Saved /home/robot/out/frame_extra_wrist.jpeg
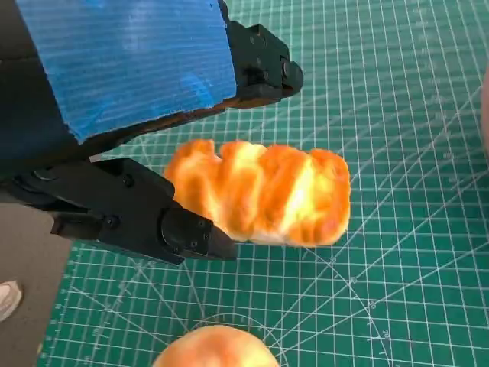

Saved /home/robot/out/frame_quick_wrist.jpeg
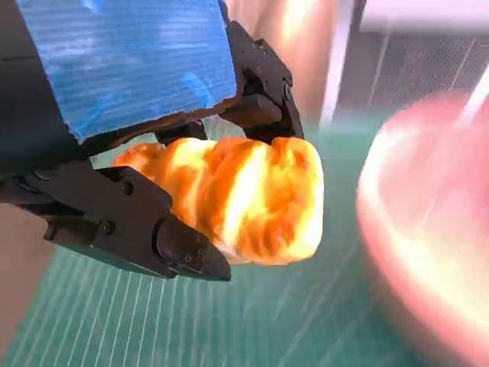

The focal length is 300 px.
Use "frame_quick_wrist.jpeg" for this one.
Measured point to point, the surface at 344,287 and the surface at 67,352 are 21.1 centimeters apart.
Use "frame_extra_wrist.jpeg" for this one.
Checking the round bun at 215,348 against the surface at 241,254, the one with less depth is the round bun at 215,348.
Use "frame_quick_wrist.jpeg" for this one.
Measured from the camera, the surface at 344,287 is 23.7 centimeters away.
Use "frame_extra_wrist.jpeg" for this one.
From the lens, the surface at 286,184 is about 15.2 centimeters away.
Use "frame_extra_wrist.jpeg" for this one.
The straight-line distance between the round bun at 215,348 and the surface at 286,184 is 8.4 centimeters.
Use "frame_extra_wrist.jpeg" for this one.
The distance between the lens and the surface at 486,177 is 18.0 centimeters.
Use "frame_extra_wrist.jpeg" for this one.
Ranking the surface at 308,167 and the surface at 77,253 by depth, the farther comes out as the surface at 77,253.
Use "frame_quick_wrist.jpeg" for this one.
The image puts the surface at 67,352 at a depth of 21.1 centimeters.
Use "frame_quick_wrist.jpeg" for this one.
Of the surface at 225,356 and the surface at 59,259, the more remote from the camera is the surface at 59,259.
